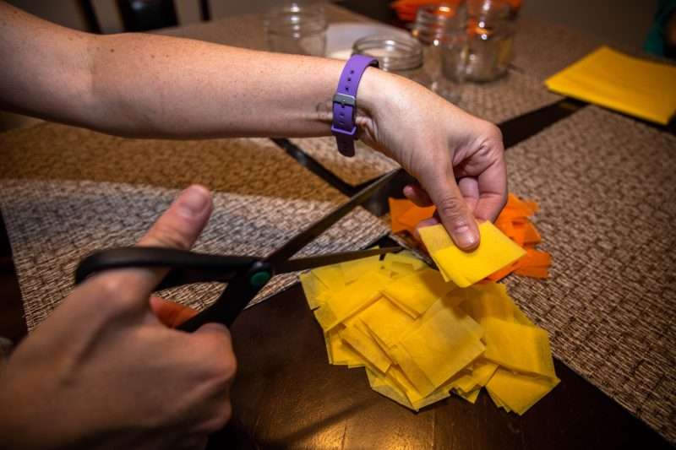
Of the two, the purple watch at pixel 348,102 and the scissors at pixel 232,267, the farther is the purple watch.
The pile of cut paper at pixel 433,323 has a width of 15.4 cm.
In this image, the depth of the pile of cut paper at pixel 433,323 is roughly 28.2 cm.
